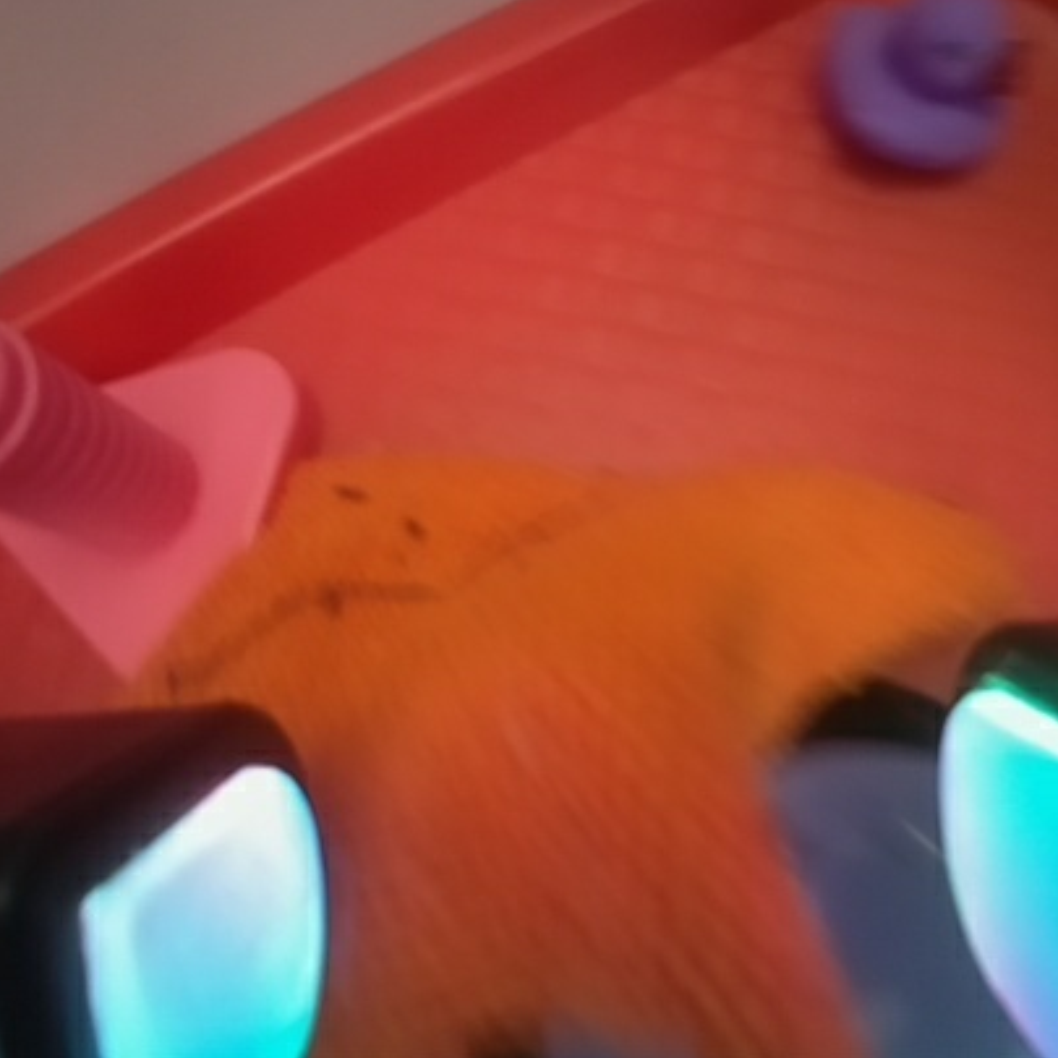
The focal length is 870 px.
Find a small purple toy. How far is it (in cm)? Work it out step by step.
Location: (913, 71)
Endpoints: (827, 61), (1009, 86)
Size in pixels = √((1009 - 827)² + (86 - 61)²) = 184 px
Physical size ≈ 3.1 cm
Depth = focal length × physical size / size in pixels = 870 × 3.1 / 184 = 14.7 cm
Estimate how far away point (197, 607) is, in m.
0.117
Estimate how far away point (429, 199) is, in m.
0.145
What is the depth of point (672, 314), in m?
0.146
